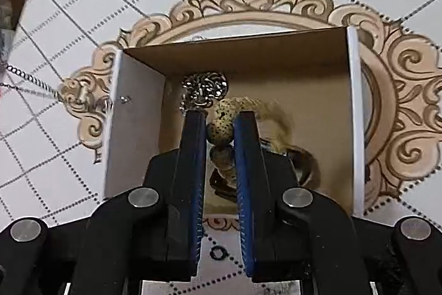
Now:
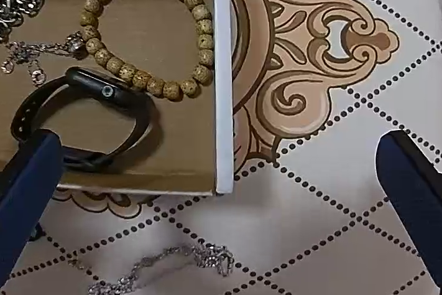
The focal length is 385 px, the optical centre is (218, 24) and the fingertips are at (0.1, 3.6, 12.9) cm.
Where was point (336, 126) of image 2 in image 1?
out of view
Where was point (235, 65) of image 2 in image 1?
[370, 132]
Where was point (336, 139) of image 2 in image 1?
out of view
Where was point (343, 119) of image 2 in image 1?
out of view
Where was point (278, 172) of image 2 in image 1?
[400, 205]
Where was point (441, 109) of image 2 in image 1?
out of view
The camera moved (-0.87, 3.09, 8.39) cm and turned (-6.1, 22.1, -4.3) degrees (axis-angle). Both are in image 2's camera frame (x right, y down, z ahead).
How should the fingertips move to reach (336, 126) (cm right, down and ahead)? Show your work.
In image 1: out of view, so can't triangulate
Estimated depth ≈ 19.9 cm
Right of the camera ≈ 6.5 cm
Down from the camera ≈ 5.6 cm
Offset = (right, down, depth) − fingertips = (6.5, 5.6, 19.9) − (0.1, 3.6, 12.9) = (6.4, 2.0, 7.0) cm
Is that point where the fingertips would close? no
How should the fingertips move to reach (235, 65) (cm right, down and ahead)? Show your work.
In image 1: (370, 132)
Lens distortion: too large to triangulate
Estimated depth ≈ 21.0 cm
Right of the camera = (x − centre x) × depth ÷ focal length = (235 − 218) × 21.0 ÷ 385 = 0.9 cm
Down from the camera = (y − centre y) × depth ÷ focal length = (65 − 24) × 21.0 ÷ 385 = 2.2 cm
Offset = (right, down, depth) − fingertips = (0.9, 2.2, 21.0) − (0.1, 3.6, 12.9) = (0.8, -1.4, 8.1) cm
Is that point where the fingertips would close? no
